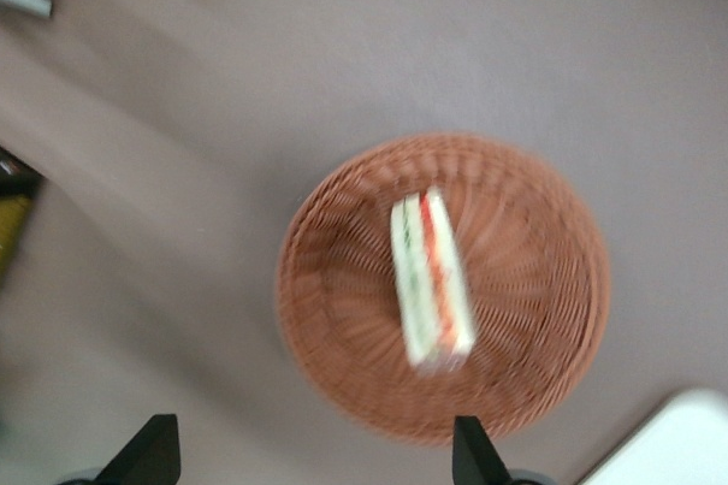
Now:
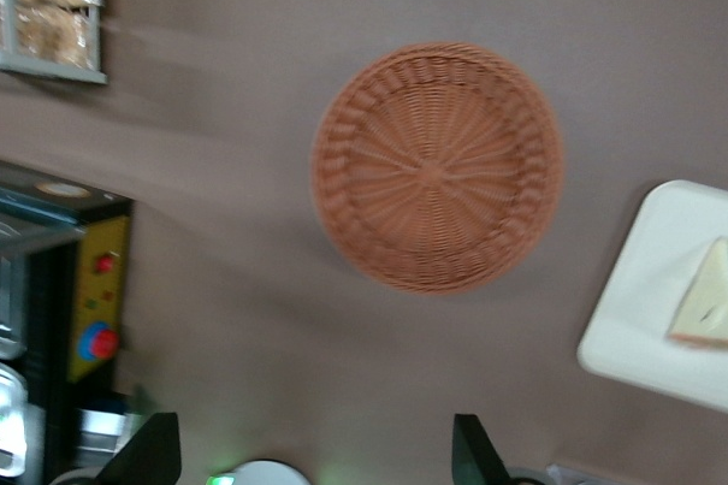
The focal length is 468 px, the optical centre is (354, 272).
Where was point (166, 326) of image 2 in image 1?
[44, 343]
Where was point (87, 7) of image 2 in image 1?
out of view
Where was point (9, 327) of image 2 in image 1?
out of view
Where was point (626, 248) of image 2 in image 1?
[625, 450]
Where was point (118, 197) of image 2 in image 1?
[21, 171]
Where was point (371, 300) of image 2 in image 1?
[309, 401]
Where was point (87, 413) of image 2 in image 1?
out of view
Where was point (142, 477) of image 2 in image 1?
on the gripper
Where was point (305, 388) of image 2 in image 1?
[196, 469]
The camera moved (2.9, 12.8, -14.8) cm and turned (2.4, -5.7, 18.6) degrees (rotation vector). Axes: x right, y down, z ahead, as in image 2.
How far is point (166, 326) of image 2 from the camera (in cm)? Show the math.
Match in image 1: (44, 343)
Lens distortion: small
Without the rotation = (44, 343) rotated by (-2.4, 5.7, -18.6) degrees = (143, 442)
Parallax in y = 442 − 326 = 116 px
Pixels from centre = 442 − 272 = 170 px
Depth = (focal length × move down − pixels from centre × move ahead) ÷ parallax = (468 × 12.8 − 170 × (-14.8)) ÷ 116 = (5990.4 − (-2516)) ÷ 116 = 8506.4 ÷ 116 = 73.3 cm
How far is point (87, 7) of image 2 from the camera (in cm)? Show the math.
Match in image 1: out of view, so can't triangulate
Estimated depth ≈ 57.4 cm
